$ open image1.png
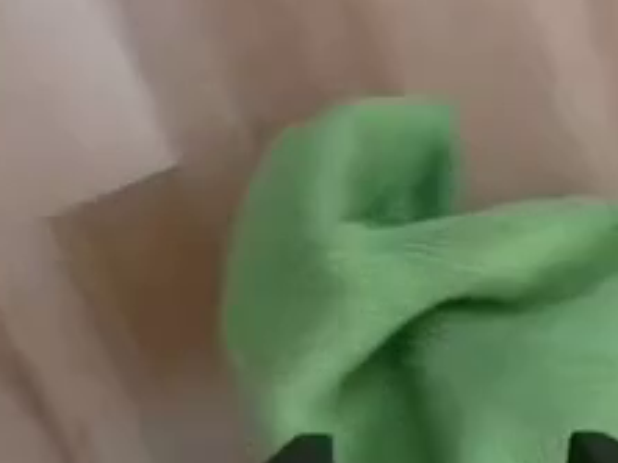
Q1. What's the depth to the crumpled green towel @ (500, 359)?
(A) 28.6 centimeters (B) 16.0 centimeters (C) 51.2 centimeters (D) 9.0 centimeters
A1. B

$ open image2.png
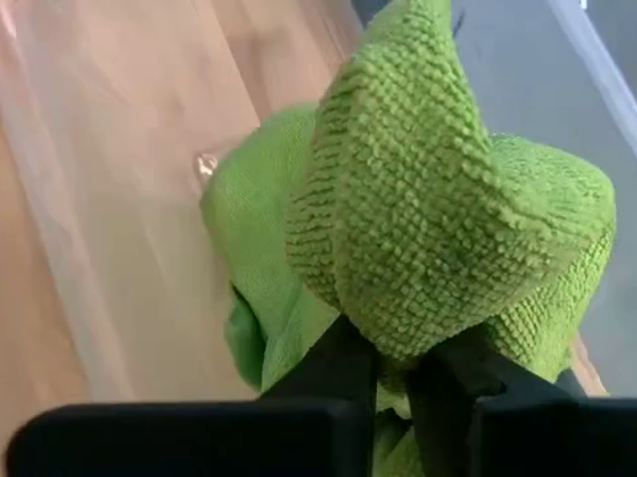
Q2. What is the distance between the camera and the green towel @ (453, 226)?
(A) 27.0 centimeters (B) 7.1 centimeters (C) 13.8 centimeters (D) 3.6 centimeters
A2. B

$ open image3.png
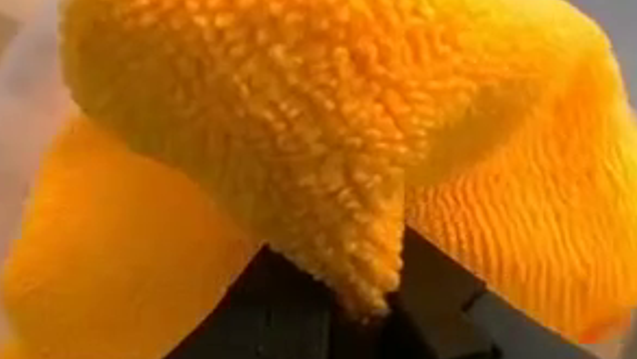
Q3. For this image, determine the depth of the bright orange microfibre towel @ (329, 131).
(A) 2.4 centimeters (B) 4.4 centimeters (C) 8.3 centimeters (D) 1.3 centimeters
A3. C

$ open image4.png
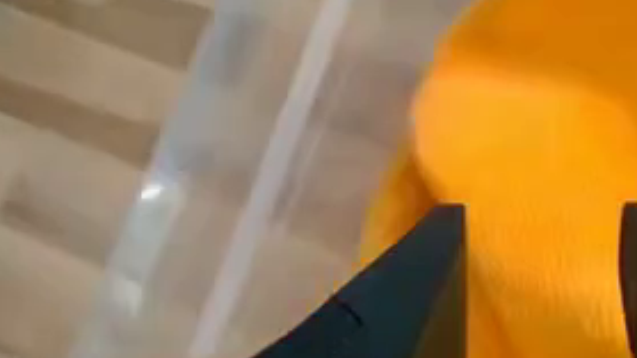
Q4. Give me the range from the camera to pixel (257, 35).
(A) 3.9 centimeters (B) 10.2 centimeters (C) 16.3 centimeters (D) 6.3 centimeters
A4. C

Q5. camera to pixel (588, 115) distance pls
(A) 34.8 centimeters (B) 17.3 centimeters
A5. B

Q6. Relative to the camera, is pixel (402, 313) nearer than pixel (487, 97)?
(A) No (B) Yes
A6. B

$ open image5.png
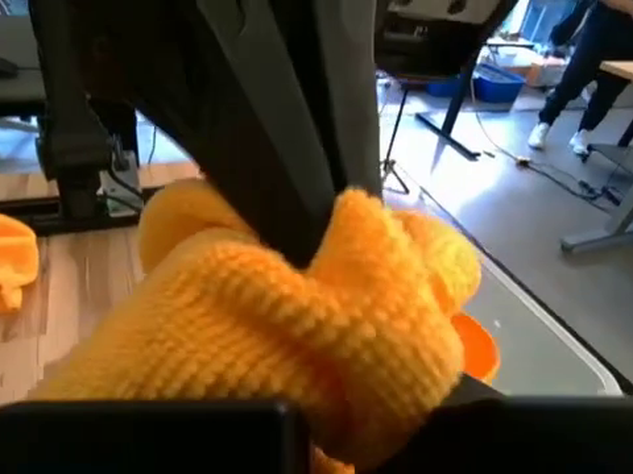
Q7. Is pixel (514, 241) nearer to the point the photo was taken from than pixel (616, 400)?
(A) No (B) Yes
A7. A

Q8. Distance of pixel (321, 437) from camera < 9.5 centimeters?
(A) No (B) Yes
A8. B

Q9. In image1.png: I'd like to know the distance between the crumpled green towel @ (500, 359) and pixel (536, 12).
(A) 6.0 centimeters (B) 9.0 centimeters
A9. B

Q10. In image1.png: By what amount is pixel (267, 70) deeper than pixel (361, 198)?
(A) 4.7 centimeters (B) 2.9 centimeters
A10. B

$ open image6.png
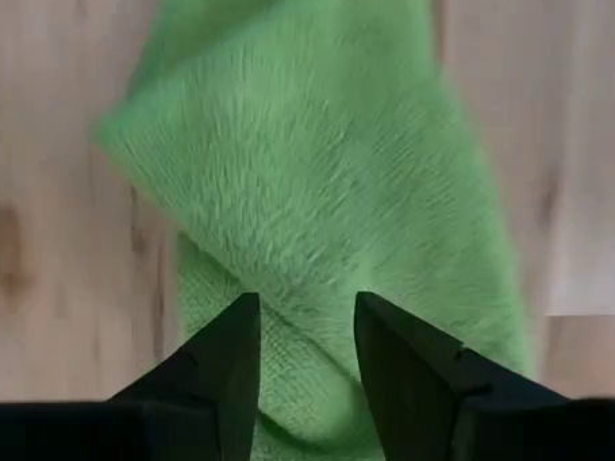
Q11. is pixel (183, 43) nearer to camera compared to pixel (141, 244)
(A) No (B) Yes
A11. B

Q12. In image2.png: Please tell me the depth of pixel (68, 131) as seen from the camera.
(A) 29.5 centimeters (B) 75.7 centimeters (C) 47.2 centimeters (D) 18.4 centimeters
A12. A

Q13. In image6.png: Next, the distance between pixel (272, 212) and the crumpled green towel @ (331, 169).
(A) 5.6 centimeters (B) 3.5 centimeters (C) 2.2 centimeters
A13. C

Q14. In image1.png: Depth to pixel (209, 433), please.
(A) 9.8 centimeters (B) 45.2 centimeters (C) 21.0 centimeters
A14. C

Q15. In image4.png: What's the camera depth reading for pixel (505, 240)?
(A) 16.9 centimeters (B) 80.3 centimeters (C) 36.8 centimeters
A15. A

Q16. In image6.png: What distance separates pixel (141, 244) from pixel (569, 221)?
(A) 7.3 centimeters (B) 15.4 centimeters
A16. B

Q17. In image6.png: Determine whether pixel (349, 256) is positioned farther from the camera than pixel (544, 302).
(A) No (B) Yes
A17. A

